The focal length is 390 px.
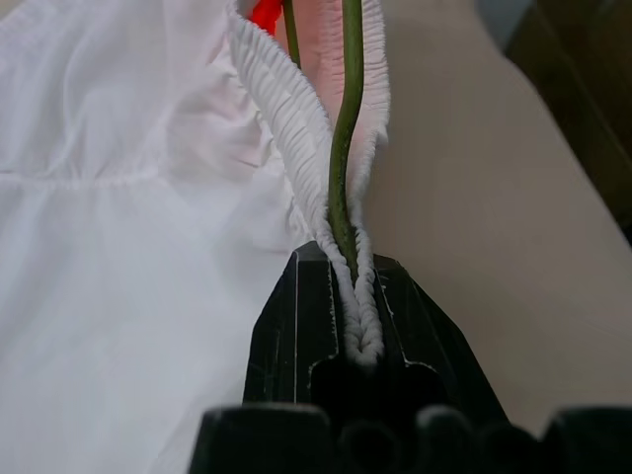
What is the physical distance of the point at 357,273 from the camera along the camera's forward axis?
0.075m

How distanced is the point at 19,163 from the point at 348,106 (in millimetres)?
209

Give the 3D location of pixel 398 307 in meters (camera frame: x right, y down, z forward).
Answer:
(0.015, 0.012, 0.066)

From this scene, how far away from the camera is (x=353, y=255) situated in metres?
0.077

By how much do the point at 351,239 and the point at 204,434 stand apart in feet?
0.144

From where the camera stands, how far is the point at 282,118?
0.365 feet

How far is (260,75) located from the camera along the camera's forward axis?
0.120m

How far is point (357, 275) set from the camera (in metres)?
0.075

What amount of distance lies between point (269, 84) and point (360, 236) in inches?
2.48

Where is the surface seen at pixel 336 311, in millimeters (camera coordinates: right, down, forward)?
(4, 13, 66)

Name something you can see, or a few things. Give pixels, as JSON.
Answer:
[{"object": "wire hanger", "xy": [340, 148]}]

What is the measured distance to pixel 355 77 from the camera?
81 millimetres

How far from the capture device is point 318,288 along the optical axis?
0.069m

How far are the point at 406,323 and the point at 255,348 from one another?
2.5 centimetres

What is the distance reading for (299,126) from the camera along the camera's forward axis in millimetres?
103
